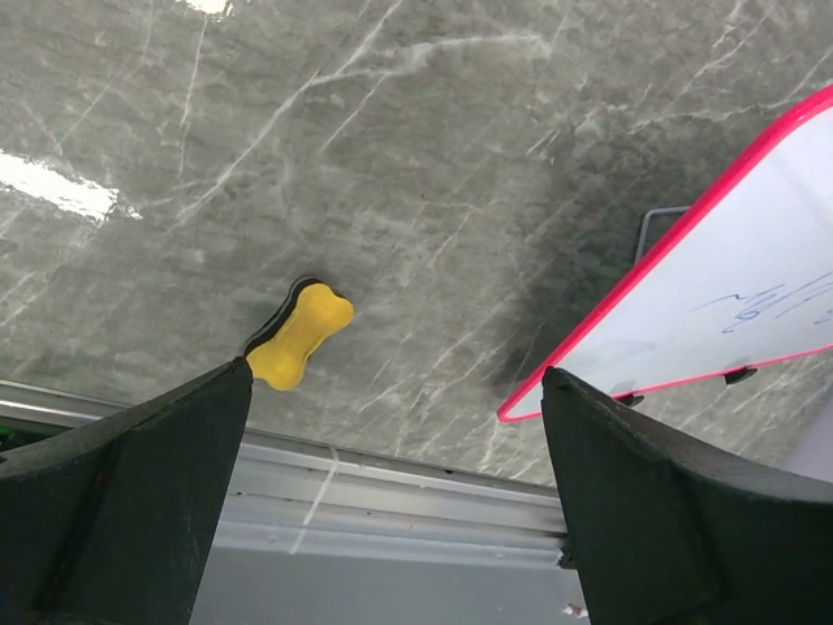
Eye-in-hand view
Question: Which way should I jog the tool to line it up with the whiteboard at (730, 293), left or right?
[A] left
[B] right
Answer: [B]

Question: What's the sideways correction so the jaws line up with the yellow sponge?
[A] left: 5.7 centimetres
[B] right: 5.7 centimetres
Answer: [A]

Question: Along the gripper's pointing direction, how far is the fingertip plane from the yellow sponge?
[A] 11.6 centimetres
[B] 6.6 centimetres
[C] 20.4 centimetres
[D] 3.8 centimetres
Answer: [A]

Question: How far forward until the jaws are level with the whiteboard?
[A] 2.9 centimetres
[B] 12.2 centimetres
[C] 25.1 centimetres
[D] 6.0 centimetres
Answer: [B]

